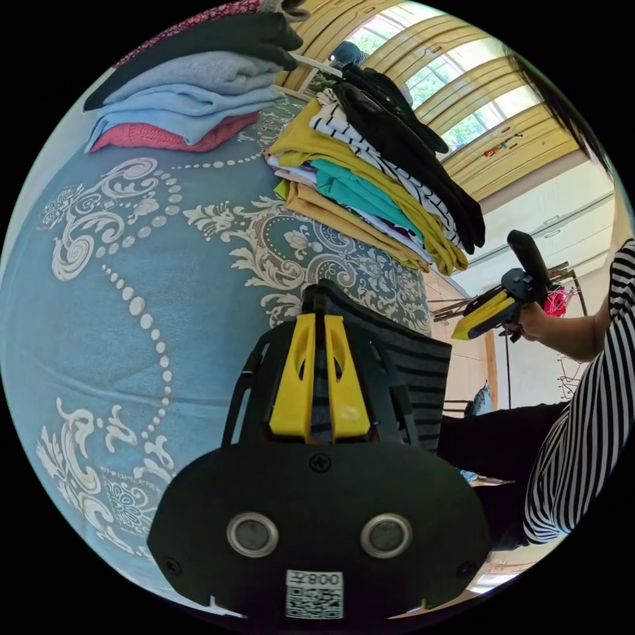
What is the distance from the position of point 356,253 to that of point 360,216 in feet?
0.233

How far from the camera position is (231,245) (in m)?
0.214

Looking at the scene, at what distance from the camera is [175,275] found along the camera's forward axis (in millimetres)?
174

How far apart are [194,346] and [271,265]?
0.455ft

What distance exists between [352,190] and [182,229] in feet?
0.857

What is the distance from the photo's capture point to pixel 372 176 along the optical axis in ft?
0.684

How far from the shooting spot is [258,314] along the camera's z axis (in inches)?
8.44

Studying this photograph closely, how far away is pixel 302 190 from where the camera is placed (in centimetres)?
26.2

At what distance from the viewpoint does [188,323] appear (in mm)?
173

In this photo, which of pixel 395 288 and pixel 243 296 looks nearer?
pixel 243 296

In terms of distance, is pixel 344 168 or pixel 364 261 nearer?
pixel 344 168

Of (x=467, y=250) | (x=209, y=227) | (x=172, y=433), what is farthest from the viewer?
(x=467, y=250)

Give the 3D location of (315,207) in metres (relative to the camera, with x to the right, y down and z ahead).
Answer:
(-0.008, -0.197, 0.283)

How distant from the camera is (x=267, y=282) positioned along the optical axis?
0.750 feet

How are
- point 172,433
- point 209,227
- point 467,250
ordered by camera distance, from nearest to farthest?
point 172,433
point 209,227
point 467,250

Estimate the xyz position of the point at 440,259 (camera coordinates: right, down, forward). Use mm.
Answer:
(247, -130, 323)

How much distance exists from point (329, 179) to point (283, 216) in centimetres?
9.8

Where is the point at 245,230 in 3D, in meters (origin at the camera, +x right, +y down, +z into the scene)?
(-0.104, -0.128, 0.228)

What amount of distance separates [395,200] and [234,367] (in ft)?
1.079

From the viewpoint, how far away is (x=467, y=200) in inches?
8.30

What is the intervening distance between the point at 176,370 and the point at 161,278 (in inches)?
4.19

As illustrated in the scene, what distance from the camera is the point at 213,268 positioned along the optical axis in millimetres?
198

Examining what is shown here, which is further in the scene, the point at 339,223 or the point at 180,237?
the point at 339,223
